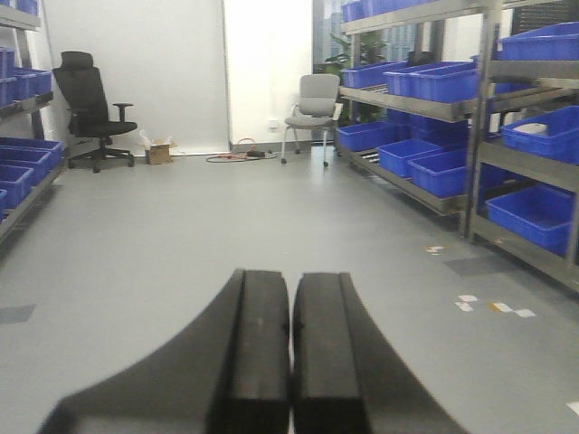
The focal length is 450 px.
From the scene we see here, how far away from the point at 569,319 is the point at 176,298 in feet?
5.138

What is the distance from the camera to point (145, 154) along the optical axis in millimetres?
4548

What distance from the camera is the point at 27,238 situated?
2.671m

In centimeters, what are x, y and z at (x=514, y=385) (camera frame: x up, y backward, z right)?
(-58.3, -139.5, 73.6)

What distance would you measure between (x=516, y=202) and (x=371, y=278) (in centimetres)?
81.6

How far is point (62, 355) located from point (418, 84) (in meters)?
2.254

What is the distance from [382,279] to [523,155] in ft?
2.746

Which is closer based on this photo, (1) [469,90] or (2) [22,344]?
(2) [22,344]

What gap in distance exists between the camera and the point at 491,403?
1328mm

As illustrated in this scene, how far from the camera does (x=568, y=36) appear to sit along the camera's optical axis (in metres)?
1.712

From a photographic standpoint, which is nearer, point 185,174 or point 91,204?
point 91,204

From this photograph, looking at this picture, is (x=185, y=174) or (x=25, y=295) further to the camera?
(x=185, y=174)

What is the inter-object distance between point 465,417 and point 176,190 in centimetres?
267.3

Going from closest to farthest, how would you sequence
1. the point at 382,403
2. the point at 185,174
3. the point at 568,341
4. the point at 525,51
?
1. the point at 382,403
2. the point at 568,341
3. the point at 525,51
4. the point at 185,174

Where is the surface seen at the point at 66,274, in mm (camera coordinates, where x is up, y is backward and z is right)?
(-376, -2209, -1024)

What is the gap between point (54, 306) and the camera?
6.320 ft

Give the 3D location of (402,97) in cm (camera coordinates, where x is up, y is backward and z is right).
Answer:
(63.6, -284.5, 79.6)

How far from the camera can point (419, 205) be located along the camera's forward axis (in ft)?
9.834

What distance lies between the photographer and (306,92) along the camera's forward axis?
4460 millimetres

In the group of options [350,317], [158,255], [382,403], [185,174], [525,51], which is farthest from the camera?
[185,174]

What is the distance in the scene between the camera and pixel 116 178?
153.90 inches

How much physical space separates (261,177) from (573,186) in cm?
241.3

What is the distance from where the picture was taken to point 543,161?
1900 millimetres
